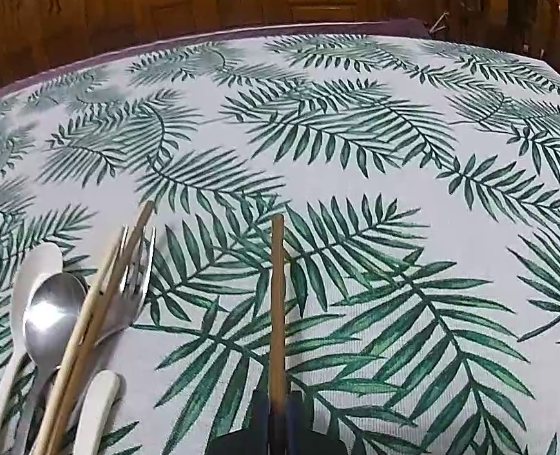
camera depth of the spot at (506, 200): 22.7 cm
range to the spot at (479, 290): 17.7 cm
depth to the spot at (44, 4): 115.1 cm
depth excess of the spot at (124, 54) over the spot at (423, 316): 93.6 cm
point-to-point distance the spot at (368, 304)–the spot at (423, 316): 2.6 cm
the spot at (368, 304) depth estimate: 17.7 cm
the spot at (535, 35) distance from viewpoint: 58.9 cm
